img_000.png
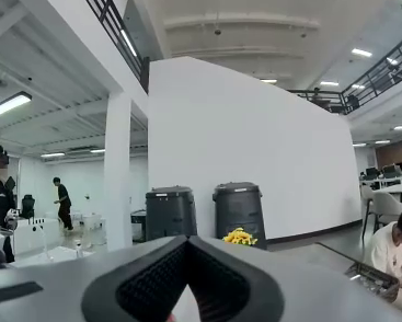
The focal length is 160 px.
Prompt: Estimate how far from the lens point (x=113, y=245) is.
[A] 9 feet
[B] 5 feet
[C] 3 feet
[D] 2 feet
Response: [B]

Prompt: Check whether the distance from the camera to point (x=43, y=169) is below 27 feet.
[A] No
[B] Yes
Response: [B]

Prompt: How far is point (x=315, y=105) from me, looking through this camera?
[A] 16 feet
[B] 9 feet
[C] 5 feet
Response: [B]

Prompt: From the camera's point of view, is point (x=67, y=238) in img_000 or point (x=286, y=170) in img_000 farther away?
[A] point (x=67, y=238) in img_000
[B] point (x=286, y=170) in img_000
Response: [A]

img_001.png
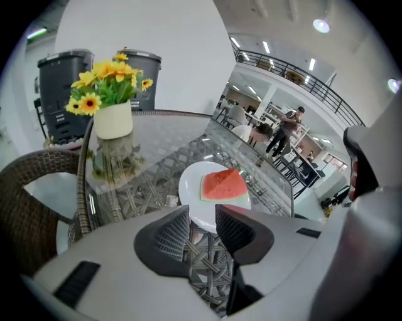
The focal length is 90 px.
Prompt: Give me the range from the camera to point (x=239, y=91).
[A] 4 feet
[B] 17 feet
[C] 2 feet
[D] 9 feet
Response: [B]

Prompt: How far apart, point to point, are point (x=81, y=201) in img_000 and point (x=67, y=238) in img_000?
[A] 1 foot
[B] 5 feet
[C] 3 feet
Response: [B]

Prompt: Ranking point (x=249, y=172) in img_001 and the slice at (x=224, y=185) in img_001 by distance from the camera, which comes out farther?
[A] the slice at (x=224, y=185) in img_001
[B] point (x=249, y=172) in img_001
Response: [B]

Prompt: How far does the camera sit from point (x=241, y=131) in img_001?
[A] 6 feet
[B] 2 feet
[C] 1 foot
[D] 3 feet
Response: [D]

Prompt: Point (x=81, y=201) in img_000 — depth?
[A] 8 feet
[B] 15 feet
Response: [B]

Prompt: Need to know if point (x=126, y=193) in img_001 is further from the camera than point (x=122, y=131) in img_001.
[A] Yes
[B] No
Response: [B]

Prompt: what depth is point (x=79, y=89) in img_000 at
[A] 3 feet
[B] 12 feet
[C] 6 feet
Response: [C]

